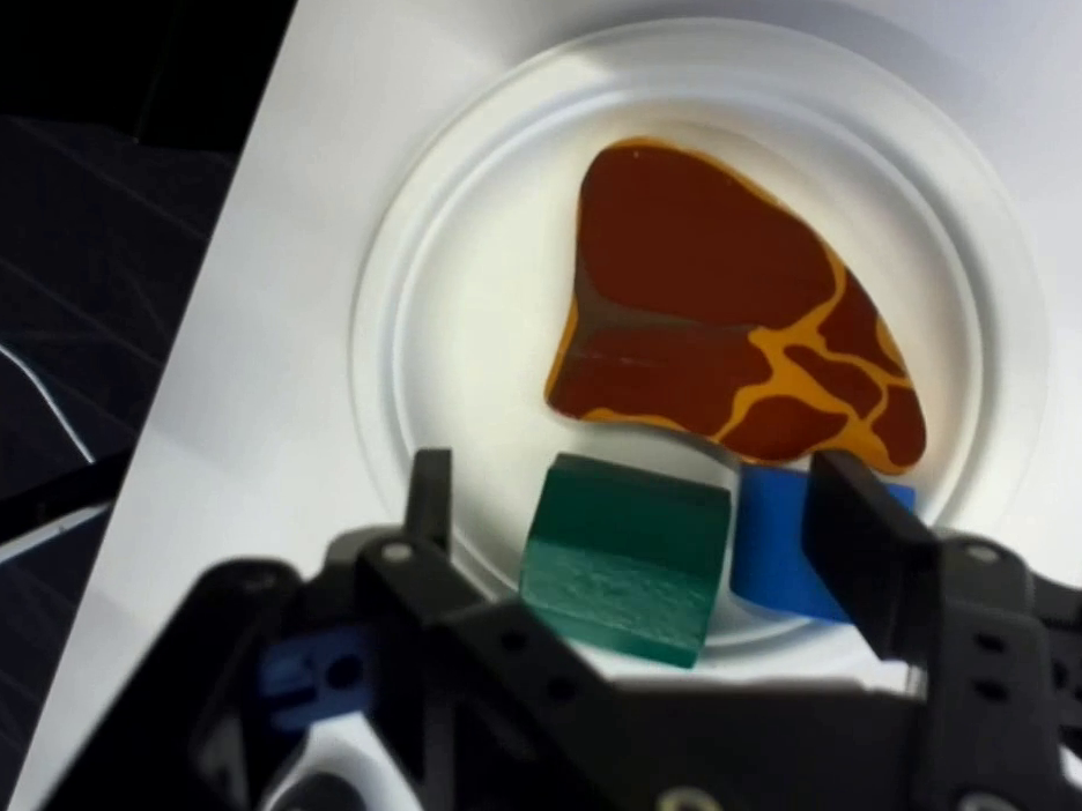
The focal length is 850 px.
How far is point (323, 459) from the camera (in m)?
0.230
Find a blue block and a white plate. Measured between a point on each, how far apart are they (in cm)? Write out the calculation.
Blue block: at (771, 544), depth: about 18.2 cm
White plate: at (476, 268), depth: about 20.2 cm
Difference across the image: about 8.9 cm
Depth difference = 20.2 - 18.2 = 2.0 cm
Total distance = sqrt(difference across the image^2 + depth difference^2) = sqrt(8.9^2 + 2.0^2) = 9.1 cm
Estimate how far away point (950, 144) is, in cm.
16.5
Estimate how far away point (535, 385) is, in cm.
20.7
